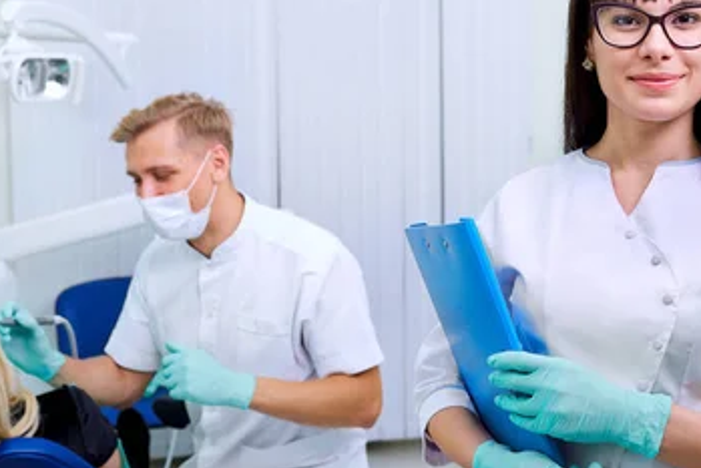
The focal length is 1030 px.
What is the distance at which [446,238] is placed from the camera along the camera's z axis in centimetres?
101

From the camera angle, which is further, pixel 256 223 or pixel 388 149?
pixel 388 149

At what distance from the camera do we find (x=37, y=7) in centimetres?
249

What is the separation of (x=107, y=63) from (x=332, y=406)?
57.1 inches

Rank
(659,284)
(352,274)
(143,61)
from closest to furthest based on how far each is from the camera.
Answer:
(659,284)
(352,274)
(143,61)

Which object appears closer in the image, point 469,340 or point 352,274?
point 469,340

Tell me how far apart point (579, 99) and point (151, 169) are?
1.05m

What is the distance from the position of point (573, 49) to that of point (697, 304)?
0.31 m

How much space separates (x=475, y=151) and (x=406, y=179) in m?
0.26

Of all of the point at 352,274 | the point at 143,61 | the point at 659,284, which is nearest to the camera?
the point at 659,284

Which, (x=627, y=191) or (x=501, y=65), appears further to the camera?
(x=501, y=65)

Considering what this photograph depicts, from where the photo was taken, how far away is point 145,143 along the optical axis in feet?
6.51

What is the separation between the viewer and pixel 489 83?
3495 mm

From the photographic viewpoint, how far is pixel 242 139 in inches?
134

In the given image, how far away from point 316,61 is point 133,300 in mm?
1526

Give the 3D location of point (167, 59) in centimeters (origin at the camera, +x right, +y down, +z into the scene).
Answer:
(-58, -56, 331)

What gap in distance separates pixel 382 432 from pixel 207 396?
191 cm

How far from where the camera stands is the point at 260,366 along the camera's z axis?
1958 millimetres

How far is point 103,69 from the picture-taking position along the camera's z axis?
326cm

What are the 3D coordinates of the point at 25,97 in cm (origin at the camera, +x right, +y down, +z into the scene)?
(-78, -33, 251)

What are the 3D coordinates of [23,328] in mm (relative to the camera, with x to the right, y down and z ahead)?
(-607, 174, 1974)

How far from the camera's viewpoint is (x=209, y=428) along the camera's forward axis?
1.98 metres

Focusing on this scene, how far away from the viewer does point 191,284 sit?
6.69ft
